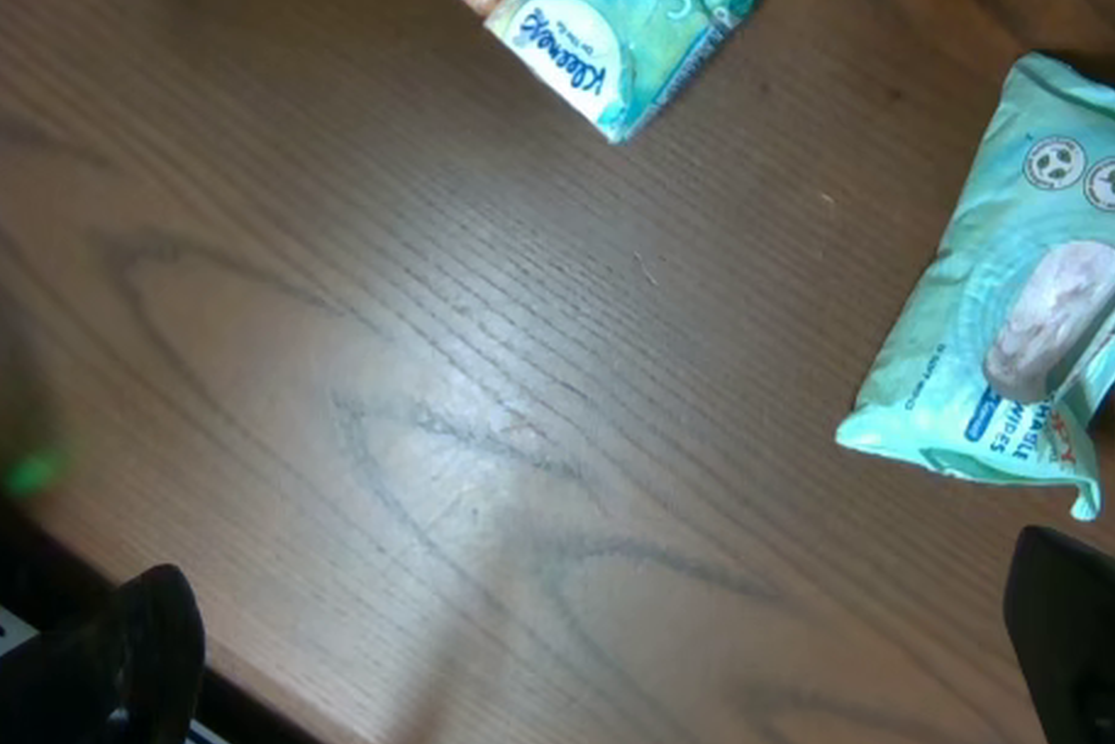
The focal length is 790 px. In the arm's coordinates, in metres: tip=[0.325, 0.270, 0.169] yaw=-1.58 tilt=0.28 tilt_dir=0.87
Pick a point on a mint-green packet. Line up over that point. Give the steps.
Mint-green packet: pixel (1106, 169)
Spot straight below the gripper: (701, 306)
Error right in the picture ≈ 0.104 m
Error up in the picture ≈ 0.048 m
Picture right, in the arm's axes = (cos(yaw), sin(yaw)) = (cos(-1.58), sin(-1.58)) = (-0.009, -1.000)
Picture up, in the arm's axes = (-sin(yaw), cos(yaw)) = (1.000, -0.009)
Move = error right × picture right + error up × picture up = 0.104 × (-0.009, -1.000) + 0.048 × (1.000, -0.009) = (0.047, -0.104) m
Target = tip + move = (0.325, 0.270) + (0.047, -0.104) = (0.372, 0.166) m
Length of the move = √(0.047² + (-0.104)²) = 0.114 m
Already lined up (within 0.02 m)? 0.114 ≥ 0.02, so no
